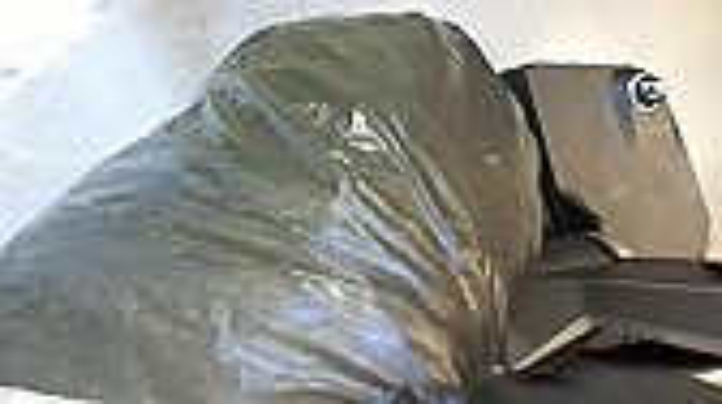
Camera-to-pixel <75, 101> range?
about 71.8 centimetres
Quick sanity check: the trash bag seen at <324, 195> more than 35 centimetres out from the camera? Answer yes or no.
no
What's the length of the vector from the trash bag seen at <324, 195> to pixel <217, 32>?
about 76.7 centimetres
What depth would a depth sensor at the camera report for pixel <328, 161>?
about 15.3 centimetres
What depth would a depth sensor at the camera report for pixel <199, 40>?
about 76.9 centimetres
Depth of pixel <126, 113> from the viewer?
about 73.5 centimetres
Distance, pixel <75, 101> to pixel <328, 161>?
about 78.3 centimetres
